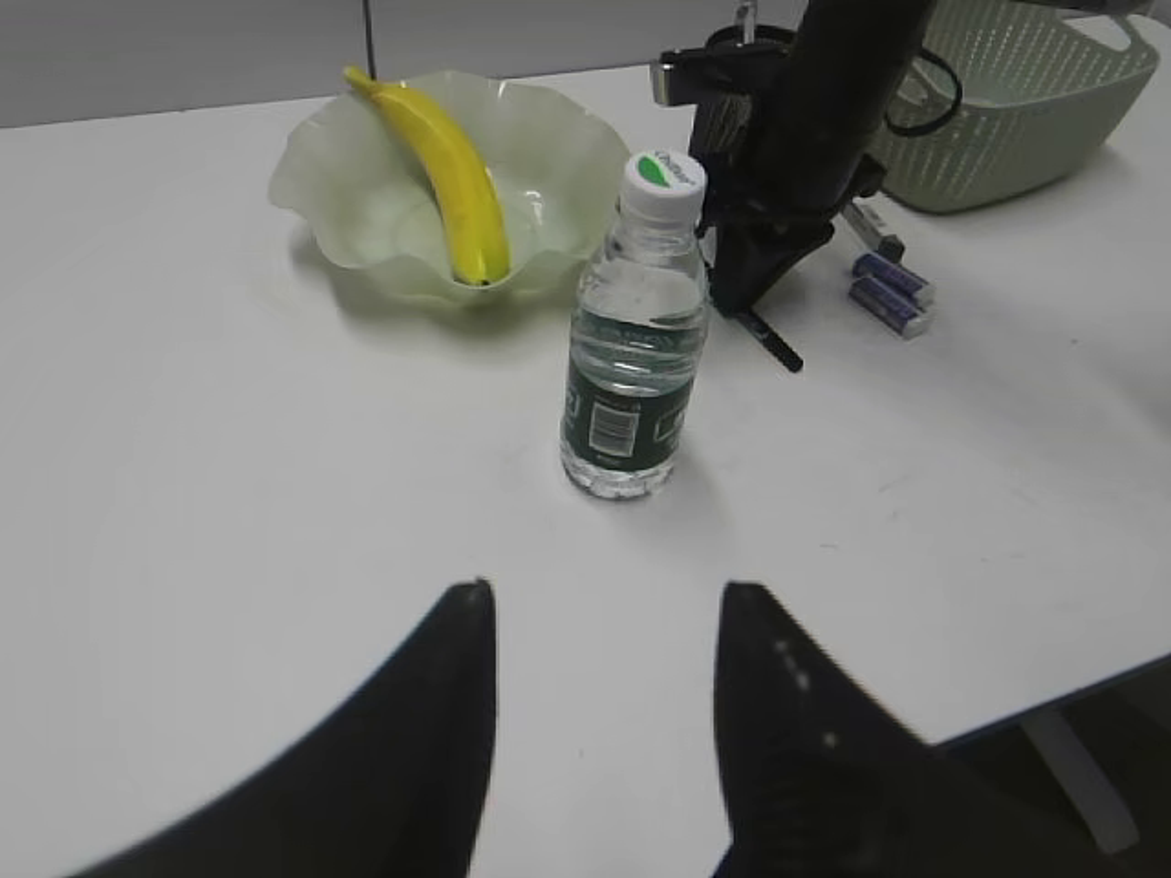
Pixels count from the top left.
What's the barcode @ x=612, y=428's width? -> 2.0 cm
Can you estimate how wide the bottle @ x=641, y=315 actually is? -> 5.6 cm
